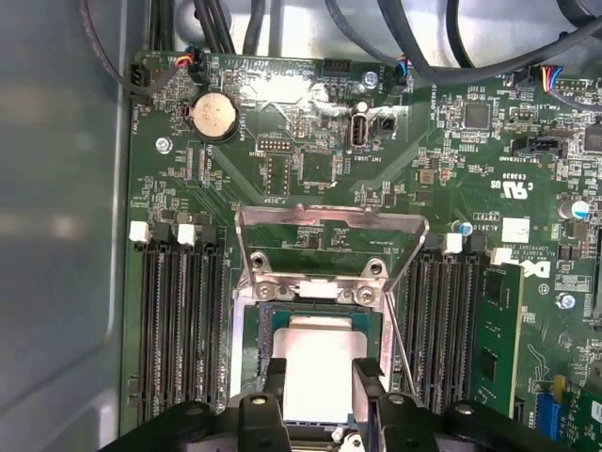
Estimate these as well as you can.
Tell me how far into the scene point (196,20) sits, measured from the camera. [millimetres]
187 millimetres.
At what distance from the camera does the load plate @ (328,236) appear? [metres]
0.177 metres.
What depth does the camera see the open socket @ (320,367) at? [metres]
0.165 metres.
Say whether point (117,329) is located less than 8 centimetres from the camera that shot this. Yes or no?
No.
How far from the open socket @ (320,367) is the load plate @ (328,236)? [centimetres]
5.9 centimetres.
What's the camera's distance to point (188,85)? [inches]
6.9 inches.
